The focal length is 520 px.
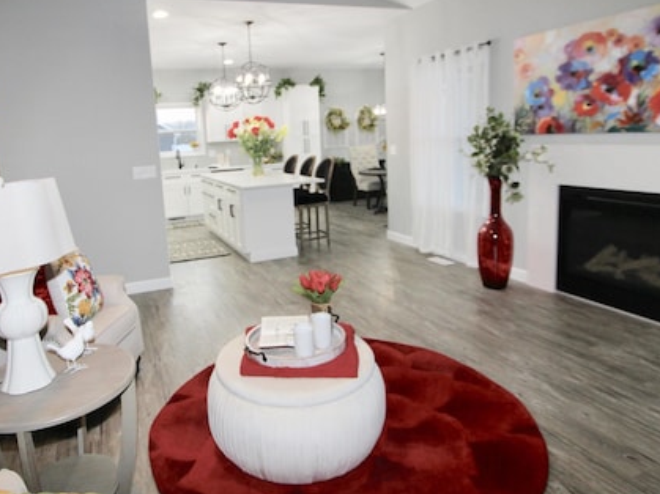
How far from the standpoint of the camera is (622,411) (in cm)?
283

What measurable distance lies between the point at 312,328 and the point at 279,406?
41cm

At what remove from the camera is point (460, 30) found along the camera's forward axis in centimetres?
532

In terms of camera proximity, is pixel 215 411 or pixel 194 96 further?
pixel 194 96

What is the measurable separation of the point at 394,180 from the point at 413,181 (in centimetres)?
51

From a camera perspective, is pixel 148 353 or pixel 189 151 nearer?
pixel 148 353

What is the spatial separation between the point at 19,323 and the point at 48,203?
437 mm

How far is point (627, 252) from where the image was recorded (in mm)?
4117

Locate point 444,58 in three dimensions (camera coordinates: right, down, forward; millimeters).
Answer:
(1141, -1915, 5474)

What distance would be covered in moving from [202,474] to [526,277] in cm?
360

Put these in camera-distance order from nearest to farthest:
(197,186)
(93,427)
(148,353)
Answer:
(93,427) < (148,353) < (197,186)

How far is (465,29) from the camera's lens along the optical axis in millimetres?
5254

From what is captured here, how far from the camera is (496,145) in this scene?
4553 mm

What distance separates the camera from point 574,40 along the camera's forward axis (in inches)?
165

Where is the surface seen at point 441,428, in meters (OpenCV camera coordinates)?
(0.51, 0.86, 2.57)

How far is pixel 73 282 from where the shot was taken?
9.02ft

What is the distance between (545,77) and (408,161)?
2.12 m

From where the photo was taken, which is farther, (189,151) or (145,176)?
(189,151)

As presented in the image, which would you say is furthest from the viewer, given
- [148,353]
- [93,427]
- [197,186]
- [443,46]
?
[197,186]

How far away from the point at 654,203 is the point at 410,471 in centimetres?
275

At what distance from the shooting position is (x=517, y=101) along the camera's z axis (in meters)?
4.75

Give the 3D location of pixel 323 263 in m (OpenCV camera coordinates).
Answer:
(-0.09, 0.18, 5.84)

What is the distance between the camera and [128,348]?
305 cm
